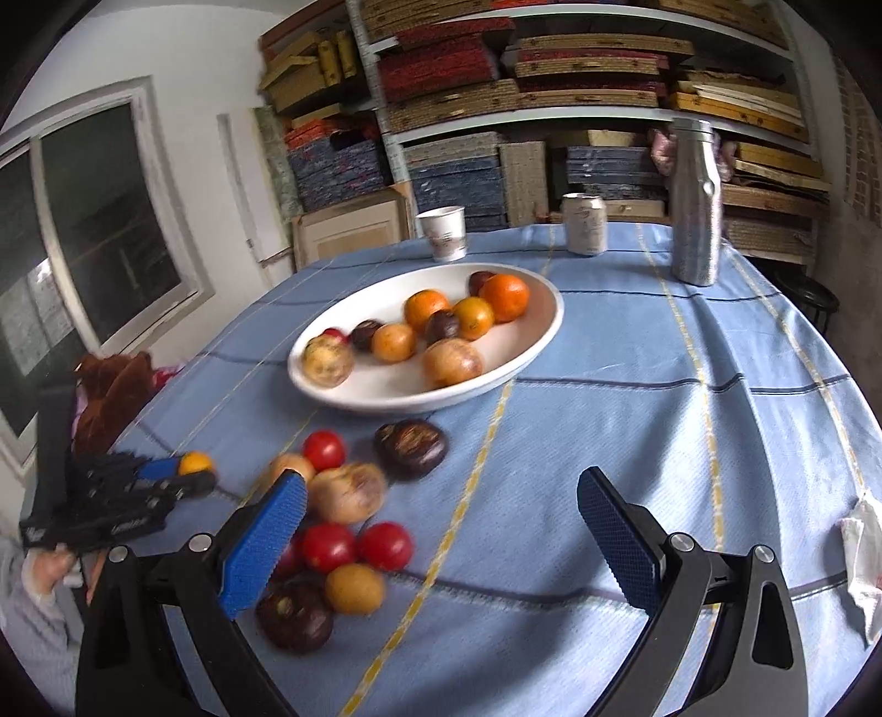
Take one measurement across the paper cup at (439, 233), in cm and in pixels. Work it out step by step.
Actual span ~ 6.4 cm
Edges: (425, 235), (465, 232)
Apparent span = sqrt((465 - 425)**2 + (235 - 232)**2) = 40 px
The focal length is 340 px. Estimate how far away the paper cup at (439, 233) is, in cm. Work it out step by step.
Depth = focal length * actual span / apparent span = 340 * 6.4 / 40 = 54.4 cm
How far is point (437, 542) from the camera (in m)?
0.17
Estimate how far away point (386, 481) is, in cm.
20.9
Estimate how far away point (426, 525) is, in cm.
17.8
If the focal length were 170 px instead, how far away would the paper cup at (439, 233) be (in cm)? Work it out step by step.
Depth = focal length * actual span / apparent span = 170 * 6.4 / 40 = 27.2 cm
